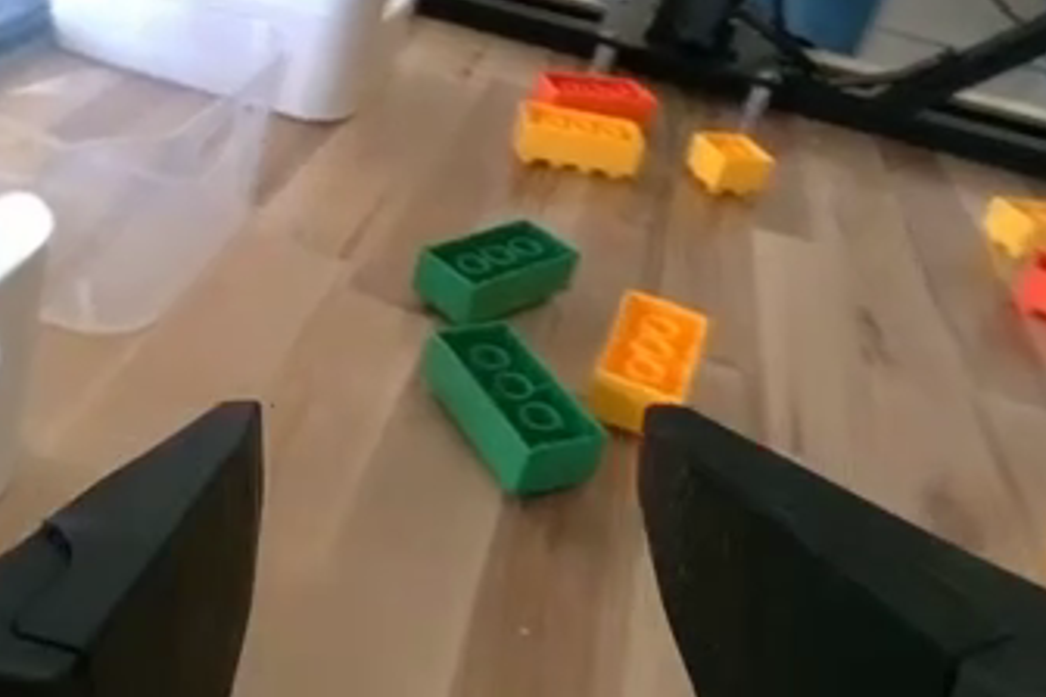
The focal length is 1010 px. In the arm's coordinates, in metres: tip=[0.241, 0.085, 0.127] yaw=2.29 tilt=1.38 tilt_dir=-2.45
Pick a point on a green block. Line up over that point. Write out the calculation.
Green block: pixel (533, 430)
Where the gripper would land: below the image
Gap right in the image ≈ 0.060 m
Gap up in the image ≈ 0.167 m
Image right, in the arm's axes = (cos(yaw), sin(yaw)) = (cos(2.29), sin(2.29)) = (-0.659, 0.752)
Image up, in the arm's axes = (-sin(yaw), cos(yaw)) = (-0.752, -0.659)
Move = gap right * image right + gap up * image up = 0.060 * (-0.659, 0.752) + 0.167 * (-0.752, -0.659) = (-0.165, -0.065) m
New position = tip + move = (0.241, 0.085) + (-0.165, -0.065) = (0.076, 0.020) m
Distance to move = sqrt((-0.165)^2 + (-0.065)^2) = 0.177 m
Lined up before moving (within 0.02 m)? 0.177 >= 0.02, so no
